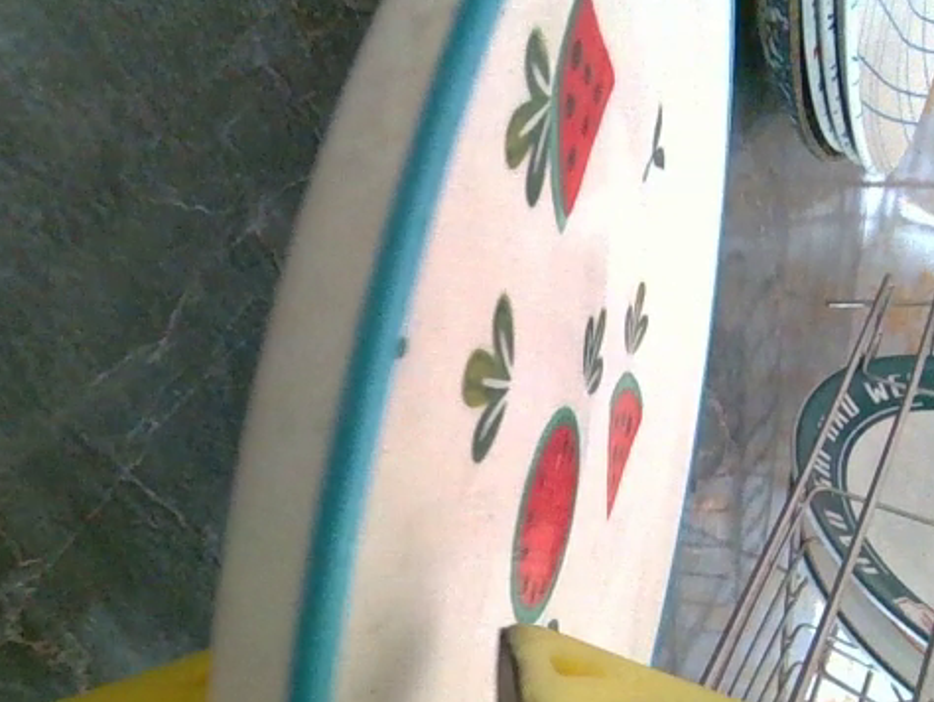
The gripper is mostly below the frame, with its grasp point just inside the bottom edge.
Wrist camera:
Q: Lateral offset, tool tip to the plate @ [909, 545], in centimeters?
A: Right by 20.8 cm.
Q: Forward distance along the gripper's pointing direction, fingertips to the plate @ [909, 545], in centimeters?
A: 18.5 cm.
